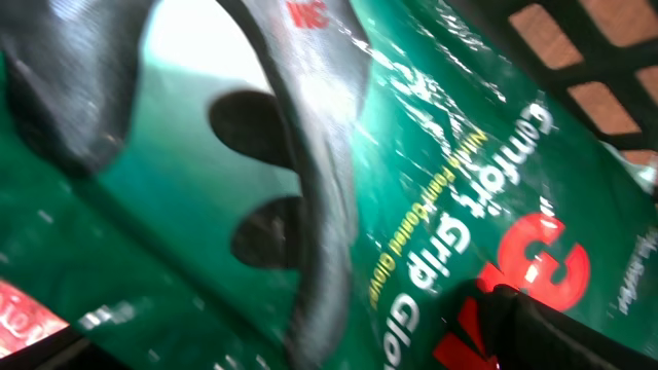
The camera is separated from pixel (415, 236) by 9 cm.
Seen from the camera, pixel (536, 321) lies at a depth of 7 cm.
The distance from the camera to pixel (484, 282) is 10 cm.
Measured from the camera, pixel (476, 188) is 10 cm away.
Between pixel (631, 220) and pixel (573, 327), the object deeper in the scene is pixel (631, 220).
